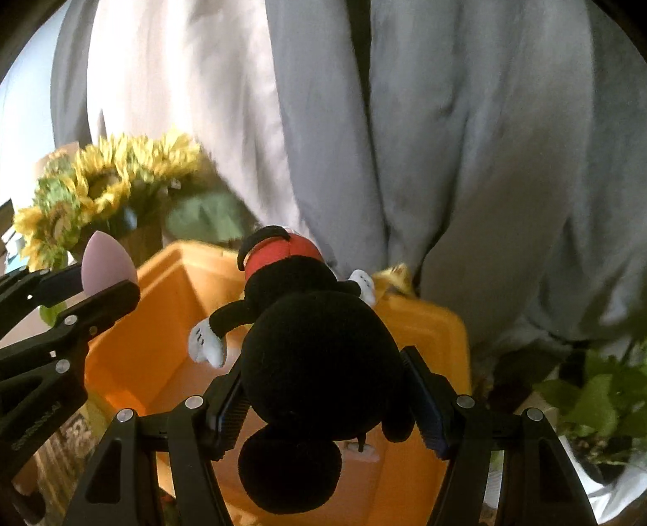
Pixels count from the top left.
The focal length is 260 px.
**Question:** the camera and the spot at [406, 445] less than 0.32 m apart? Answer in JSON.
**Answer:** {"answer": true}

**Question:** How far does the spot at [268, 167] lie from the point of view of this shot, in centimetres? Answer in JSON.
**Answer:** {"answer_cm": 32.8}

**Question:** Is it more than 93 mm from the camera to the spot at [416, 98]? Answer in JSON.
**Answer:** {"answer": true}

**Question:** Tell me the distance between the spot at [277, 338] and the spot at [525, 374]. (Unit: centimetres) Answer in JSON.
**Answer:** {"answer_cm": 34.9}

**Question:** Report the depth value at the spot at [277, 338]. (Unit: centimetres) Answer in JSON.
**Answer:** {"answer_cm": 8.2}

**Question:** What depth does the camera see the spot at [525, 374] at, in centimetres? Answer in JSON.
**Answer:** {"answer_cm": 24.2}

